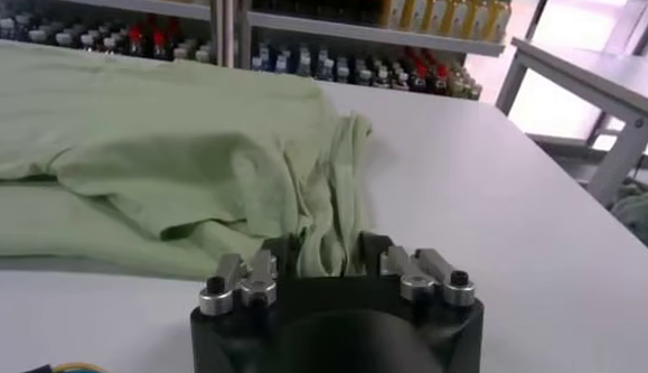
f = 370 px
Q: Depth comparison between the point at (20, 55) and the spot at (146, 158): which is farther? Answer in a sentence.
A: Of the point at (20, 55) and the spot at (146, 158), the more distant from the viewpoint is the point at (20, 55).
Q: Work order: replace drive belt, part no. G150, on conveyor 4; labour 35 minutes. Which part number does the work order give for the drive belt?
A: G150
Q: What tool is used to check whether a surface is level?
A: A spirit level
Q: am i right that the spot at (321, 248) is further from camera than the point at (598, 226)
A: No
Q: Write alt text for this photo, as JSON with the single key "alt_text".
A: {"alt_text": "A black gripper at the edge of a light green cloth on a white table, with shelves of bottles behind."}
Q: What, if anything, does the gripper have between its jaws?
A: It has a bunched-up part of a light green cloth between its jaws.
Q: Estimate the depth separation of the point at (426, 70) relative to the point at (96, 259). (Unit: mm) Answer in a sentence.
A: The front-to-back separation from the point at (96, 259) back to the point at (426, 70) is 1132 mm.
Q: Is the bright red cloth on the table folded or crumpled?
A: The cloth is light green rather than red, and it lies in loose folds with some creases.
